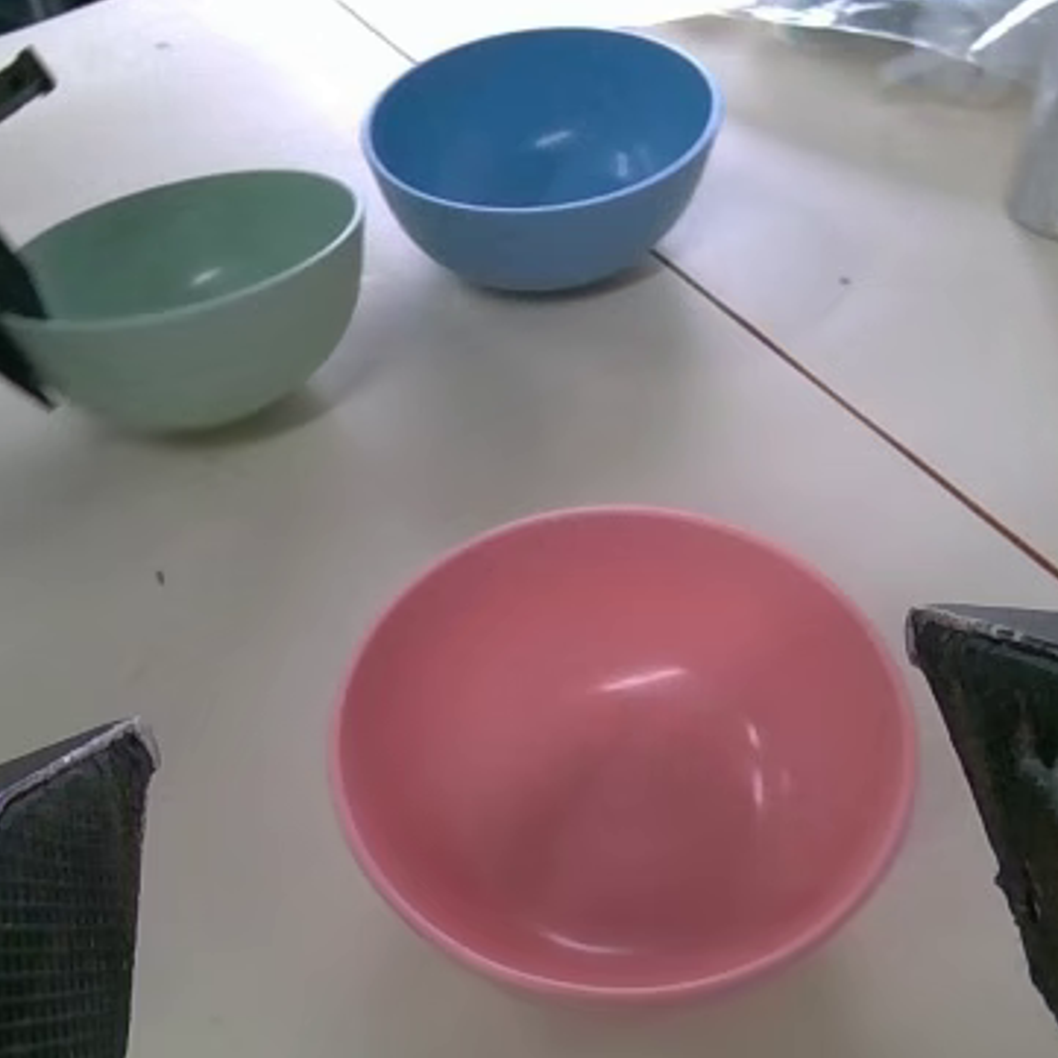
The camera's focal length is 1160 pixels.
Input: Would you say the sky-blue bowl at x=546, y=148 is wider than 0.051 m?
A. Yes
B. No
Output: A.
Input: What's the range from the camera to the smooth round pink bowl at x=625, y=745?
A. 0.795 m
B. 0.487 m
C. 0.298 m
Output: C.
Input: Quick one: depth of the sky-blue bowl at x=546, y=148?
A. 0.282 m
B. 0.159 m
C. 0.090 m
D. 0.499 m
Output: D.
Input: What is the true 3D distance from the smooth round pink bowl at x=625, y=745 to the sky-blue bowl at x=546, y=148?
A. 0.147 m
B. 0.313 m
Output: B.
